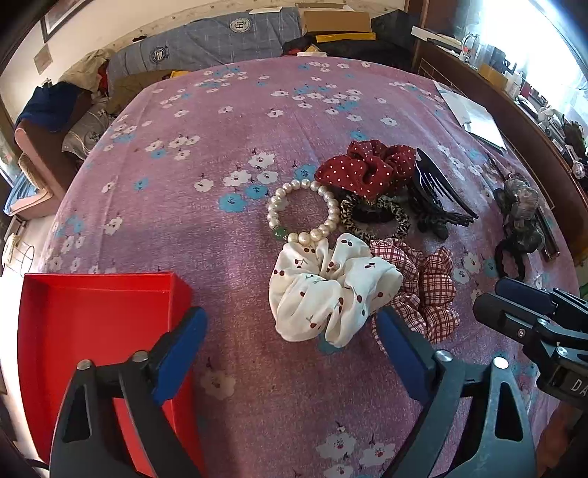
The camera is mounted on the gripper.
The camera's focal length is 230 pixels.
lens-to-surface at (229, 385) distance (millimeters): 130
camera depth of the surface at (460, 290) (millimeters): 161
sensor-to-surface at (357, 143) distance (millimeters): 190
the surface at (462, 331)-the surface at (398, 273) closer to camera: surface at (398, 273)
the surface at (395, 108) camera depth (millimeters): 297
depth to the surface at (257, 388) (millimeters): 130
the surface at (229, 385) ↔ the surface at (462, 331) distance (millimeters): 192
